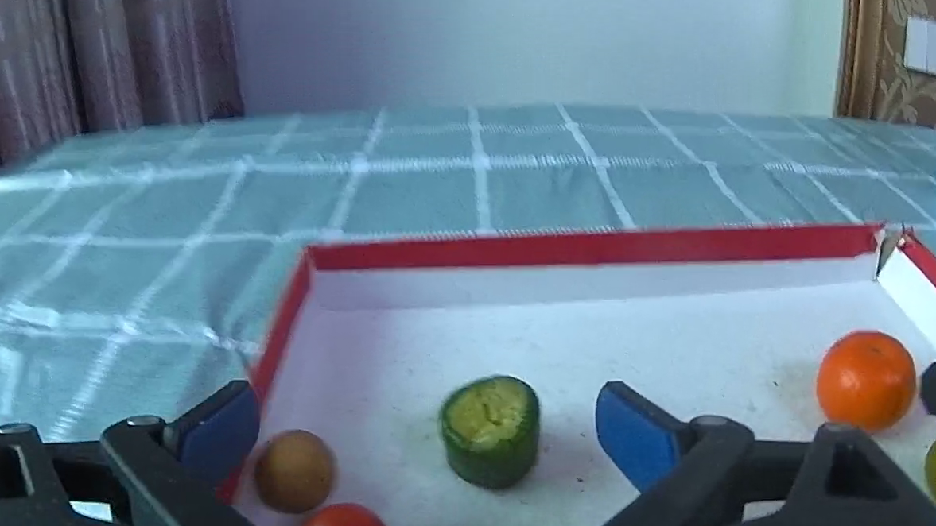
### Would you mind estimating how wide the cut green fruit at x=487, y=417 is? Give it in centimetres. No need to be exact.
Roughly 3 centimetres.

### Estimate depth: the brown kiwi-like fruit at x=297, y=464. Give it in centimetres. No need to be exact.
Depth: 17 centimetres.

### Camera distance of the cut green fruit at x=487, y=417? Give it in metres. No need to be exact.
That's 0.18 metres.

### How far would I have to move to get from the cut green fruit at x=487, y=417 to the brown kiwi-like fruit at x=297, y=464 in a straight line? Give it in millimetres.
It comes to 60 millimetres.

